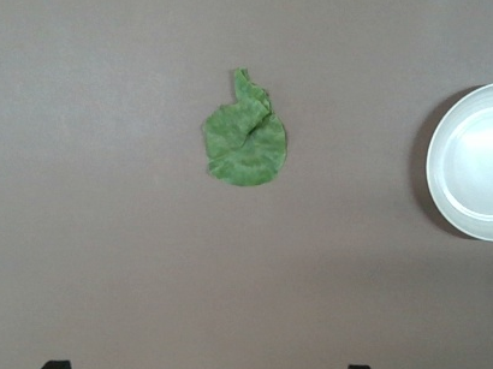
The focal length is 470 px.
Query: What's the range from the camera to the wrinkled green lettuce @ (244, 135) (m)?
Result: 0.583
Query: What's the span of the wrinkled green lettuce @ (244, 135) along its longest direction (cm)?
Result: 14.5
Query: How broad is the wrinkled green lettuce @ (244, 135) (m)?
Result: 0.097
